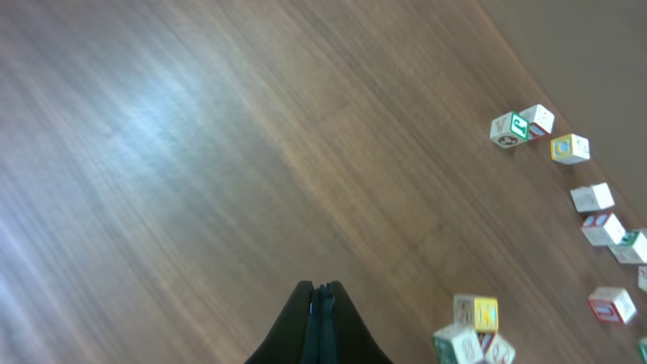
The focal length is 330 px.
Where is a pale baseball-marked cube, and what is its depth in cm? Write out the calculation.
Position in the image: (511, 126)
Opposite edges: (510, 112), (510, 147)
Size in the image = 147 - 112 = 35 px
Physical size ~ 4.2 cm
Distance = focal length * physical size / size in the image = 330 * 4.2 / 35 = 39.6 cm
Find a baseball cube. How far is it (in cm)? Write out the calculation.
Position in the image: (610, 299)
Opposite edges: (612, 287), (612, 322)
Size in the image = 322 - 287 = 35 px
Physical size ~ 4.1 cm
Distance = focal length * physical size / size in the image = 330 * 4.1 / 35 = 38.7 cm
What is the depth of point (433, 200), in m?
0.362
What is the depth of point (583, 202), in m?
0.429
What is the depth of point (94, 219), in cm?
25.1
